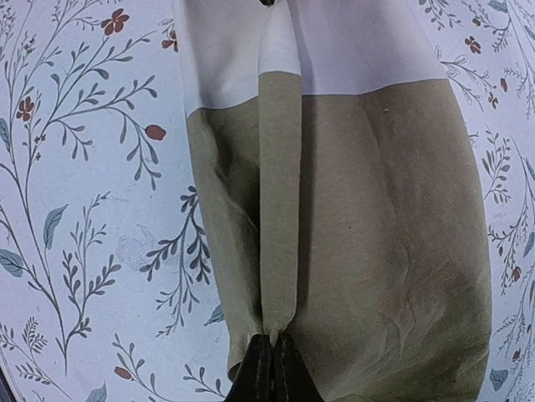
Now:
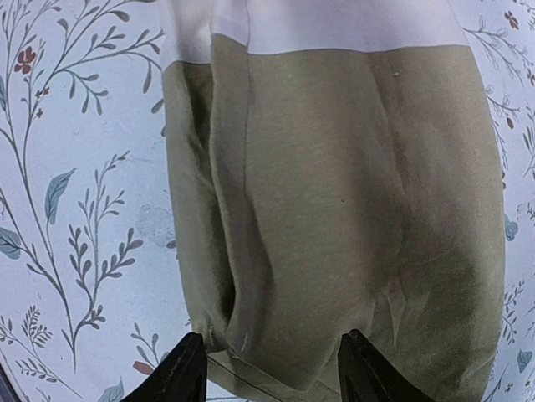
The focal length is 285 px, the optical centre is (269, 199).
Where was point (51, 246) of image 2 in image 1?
[48, 267]
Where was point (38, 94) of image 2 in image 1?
[36, 139]
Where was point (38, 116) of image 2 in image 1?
[37, 159]
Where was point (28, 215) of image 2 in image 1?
[30, 241]
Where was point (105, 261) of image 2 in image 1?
[91, 281]
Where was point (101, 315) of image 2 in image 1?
[88, 326]
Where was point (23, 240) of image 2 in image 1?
[25, 262]
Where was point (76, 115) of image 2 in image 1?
[68, 160]
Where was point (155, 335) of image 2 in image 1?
[132, 344]
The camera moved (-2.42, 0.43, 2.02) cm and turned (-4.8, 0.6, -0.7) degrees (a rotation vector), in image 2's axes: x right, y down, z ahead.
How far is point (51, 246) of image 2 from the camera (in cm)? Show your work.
Match in image 1: (48, 267)
Lens distortion: too large to triangulate
Depth: about 10.4 cm
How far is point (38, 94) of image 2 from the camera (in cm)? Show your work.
Match in image 1: (36, 139)
Lens distortion: too large to triangulate
Depth: about 10.0 cm
